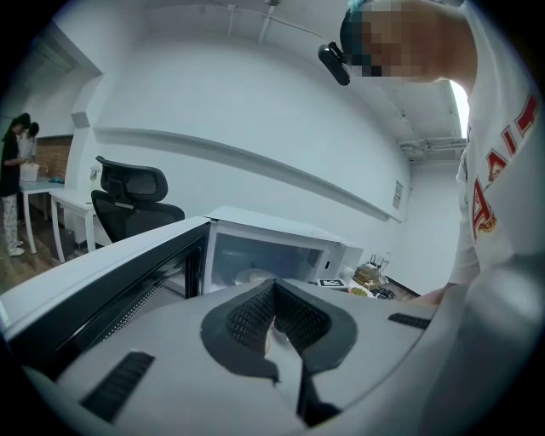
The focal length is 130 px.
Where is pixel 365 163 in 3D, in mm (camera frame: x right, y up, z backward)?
(1388, 800, -1587)

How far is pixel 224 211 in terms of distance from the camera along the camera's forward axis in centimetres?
37.2

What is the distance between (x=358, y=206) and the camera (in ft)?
5.987

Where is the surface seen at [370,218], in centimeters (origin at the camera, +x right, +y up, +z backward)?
(174.7, -1.5, -196.0)

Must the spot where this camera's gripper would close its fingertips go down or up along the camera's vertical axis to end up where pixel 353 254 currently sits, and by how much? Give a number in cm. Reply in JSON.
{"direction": "down", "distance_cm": 5.2}

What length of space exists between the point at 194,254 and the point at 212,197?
1171mm

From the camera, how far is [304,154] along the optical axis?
4.242ft

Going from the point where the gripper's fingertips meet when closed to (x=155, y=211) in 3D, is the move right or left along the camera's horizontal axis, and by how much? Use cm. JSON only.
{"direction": "left", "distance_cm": 50.9}

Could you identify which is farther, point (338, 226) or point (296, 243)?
point (338, 226)

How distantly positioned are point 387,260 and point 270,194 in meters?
3.122

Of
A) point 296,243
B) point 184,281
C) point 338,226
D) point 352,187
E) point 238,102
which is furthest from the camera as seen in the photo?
point 338,226

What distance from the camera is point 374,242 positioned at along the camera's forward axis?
2.112 metres

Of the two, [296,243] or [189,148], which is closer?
[296,243]

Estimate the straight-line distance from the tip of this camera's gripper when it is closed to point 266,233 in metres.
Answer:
0.182

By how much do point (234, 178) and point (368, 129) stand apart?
2.153 m

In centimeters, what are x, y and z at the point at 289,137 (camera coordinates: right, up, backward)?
(18.4, 84.0, -121.4)

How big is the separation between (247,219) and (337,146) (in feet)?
5.418

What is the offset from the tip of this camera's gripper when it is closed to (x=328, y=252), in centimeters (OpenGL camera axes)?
(15.0, -4.6, -23.1)

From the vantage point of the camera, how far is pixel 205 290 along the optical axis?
0.901 ft

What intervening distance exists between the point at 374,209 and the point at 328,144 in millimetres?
1500

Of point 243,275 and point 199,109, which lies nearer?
point 243,275

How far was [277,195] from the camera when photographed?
1.431 metres

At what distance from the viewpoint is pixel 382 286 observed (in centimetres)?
181.4

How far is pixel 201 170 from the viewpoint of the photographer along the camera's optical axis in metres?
1.164

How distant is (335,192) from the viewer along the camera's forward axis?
5.405 ft

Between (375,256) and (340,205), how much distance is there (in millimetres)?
1598

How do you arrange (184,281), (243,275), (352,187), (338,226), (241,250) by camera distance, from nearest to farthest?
1. (184,281)
2. (243,275)
3. (241,250)
4. (352,187)
5. (338,226)
